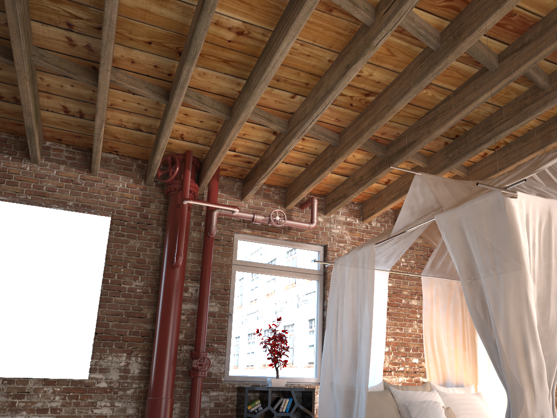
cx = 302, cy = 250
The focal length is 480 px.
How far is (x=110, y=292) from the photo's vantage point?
516cm

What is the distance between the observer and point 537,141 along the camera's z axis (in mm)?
4872

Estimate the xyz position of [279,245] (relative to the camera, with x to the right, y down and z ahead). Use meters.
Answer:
(-0.30, -0.07, 6.22)

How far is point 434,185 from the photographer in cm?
389

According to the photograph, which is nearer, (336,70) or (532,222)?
(532,222)

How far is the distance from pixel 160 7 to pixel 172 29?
21 centimetres

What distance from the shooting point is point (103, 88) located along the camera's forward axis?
3918mm

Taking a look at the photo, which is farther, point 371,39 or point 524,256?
point 371,39

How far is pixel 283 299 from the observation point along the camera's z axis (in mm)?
6081

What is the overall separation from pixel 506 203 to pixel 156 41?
2890mm

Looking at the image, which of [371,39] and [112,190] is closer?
[371,39]

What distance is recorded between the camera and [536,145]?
488 centimetres

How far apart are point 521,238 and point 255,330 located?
12.1 ft

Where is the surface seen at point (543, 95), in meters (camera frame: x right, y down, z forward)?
(2.08, -1.34, 4.17)

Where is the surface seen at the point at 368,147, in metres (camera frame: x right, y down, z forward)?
(0.70, -1.10, 5.11)

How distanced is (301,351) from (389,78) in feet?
11.2

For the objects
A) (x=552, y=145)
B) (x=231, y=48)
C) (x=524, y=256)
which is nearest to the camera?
(x=524, y=256)

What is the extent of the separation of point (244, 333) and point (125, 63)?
320cm

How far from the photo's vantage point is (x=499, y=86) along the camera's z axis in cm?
388

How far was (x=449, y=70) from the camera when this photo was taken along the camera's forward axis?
4091 millimetres

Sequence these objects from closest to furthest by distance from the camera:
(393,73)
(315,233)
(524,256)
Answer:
1. (524,256)
2. (393,73)
3. (315,233)

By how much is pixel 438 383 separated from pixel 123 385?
332 cm

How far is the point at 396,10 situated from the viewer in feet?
10.4
